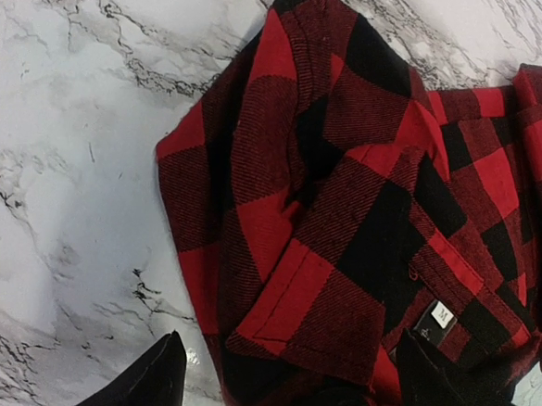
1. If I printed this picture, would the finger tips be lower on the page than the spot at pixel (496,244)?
Yes
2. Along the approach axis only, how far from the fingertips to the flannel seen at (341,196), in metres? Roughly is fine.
0.04 metres
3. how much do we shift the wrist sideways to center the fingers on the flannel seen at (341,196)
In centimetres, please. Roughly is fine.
Right by 2 centimetres
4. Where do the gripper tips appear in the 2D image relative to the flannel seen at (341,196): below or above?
Below
